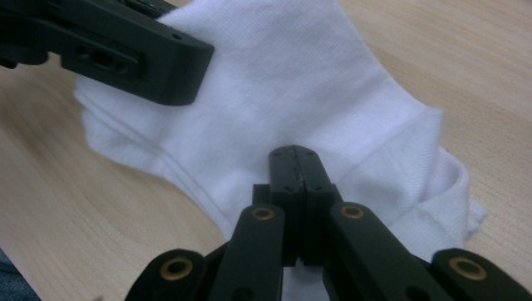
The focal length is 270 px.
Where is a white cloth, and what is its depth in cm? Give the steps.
Location: (300, 89)
Opposite edges: (77, 97), (439, 136)
Apparent size = √((439 − 77)² + (136 − 97)²) = 364 px
Real size ≈ 13.9 cm
Depth = focal length × real size ÷ apparent size = 270 × 13.9 ÷ 364 = 10.3 cm
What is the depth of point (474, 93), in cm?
11.2
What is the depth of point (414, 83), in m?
0.12
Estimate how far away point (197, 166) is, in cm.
9.8
